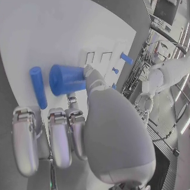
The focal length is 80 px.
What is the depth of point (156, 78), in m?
0.30
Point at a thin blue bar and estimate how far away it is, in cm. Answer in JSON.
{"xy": [38, 87], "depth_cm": 8.5}
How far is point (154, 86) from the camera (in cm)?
31.5
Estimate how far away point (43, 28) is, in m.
0.06
